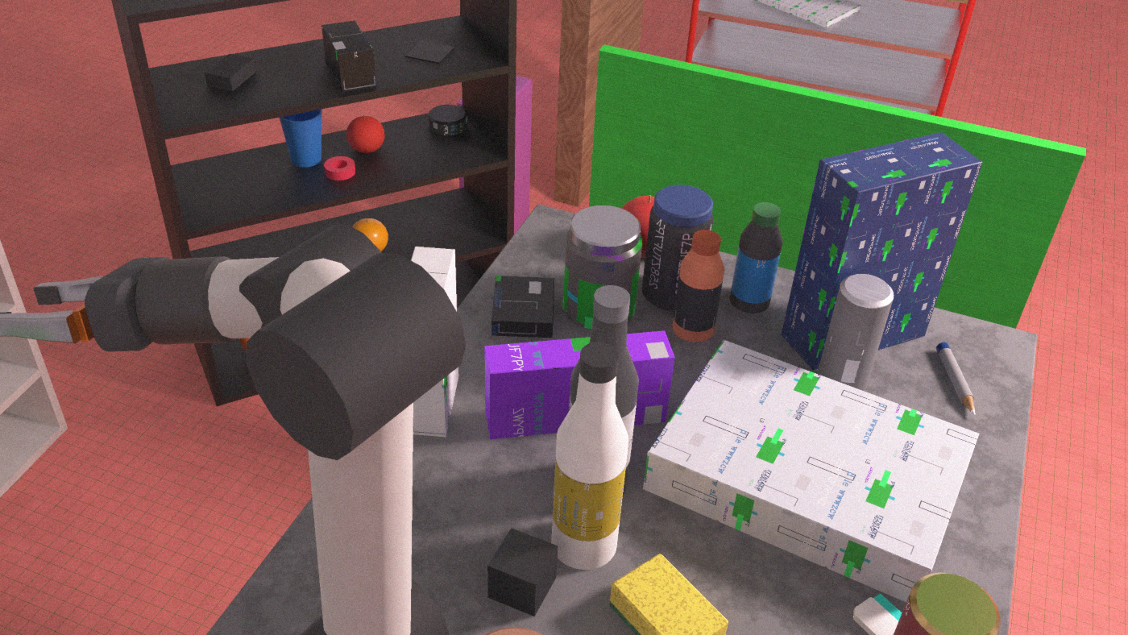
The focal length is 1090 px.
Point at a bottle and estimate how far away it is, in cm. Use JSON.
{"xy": [590, 465], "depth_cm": 88.2}
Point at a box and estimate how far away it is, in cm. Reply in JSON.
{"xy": [813, 467], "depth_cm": 100.4}
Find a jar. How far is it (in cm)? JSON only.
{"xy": [600, 259], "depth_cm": 115.3}
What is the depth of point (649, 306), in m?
1.259
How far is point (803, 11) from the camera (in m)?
2.851
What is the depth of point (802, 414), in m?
1.057
